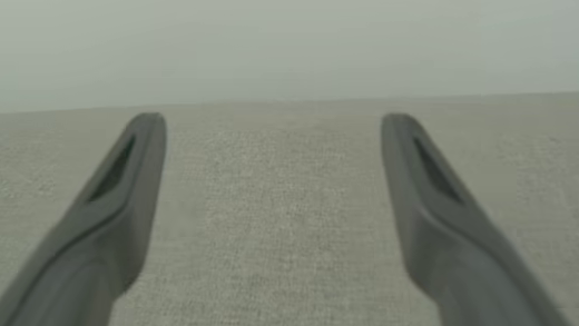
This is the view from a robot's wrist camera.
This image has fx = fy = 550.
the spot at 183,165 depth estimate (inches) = 15.6
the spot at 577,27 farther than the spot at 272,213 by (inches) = 10.5
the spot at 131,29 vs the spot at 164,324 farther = spot at 131,29
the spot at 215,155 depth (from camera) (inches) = 15.9
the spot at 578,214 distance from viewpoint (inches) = 12.4
